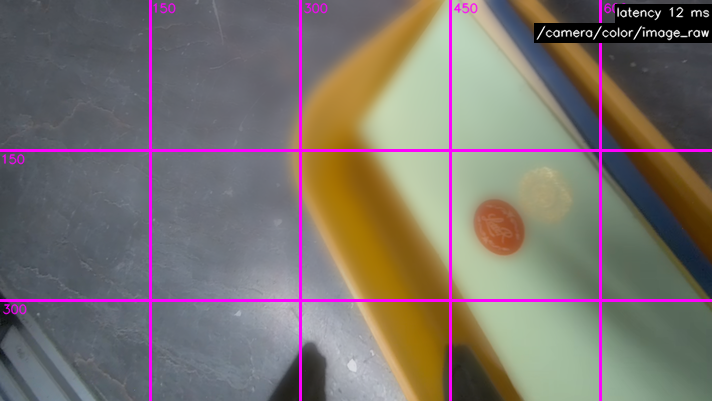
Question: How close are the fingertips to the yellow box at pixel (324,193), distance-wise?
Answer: Distance is 0.129 m.

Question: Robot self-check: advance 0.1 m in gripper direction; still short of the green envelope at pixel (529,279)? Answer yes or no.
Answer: No.

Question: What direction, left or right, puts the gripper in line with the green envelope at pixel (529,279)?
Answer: It's right for the green envelope at pixel (529,279).

